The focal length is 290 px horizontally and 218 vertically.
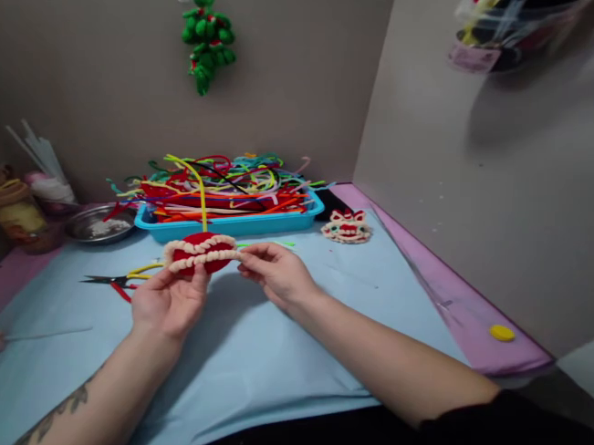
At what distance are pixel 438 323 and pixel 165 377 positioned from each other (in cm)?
35.5

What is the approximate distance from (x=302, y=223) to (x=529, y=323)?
37.6 cm

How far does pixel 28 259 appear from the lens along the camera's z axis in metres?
0.476

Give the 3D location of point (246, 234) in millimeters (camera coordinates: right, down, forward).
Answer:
(-100, 30, 552)

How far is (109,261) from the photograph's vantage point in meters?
0.492

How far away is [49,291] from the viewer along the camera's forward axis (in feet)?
1.347

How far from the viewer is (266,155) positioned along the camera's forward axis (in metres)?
0.667

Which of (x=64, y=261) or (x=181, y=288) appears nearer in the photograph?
(x=181, y=288)

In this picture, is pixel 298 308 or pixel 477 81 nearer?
pixel 298 308

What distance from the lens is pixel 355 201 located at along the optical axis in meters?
0.708

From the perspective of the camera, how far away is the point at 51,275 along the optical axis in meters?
0.443

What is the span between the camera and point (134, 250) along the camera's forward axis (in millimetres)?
524

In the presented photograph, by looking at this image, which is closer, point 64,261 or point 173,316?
point 173,316

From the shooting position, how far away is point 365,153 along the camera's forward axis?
710 millimetres

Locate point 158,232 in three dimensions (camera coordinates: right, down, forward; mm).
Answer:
(-266, 24, 520)

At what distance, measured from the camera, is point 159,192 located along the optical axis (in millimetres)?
544

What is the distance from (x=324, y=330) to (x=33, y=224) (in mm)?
541

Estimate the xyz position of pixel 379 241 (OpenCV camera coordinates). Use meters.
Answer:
(0.157, 0.048, 0.584)

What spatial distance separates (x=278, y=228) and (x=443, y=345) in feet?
1.126

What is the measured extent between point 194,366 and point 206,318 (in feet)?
0.256

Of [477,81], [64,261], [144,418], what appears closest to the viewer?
[144,418]

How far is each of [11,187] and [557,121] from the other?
73.5 cm

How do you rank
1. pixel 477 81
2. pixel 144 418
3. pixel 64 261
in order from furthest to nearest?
pixel 64 261 → pixel 477 81 → pixel 144 418
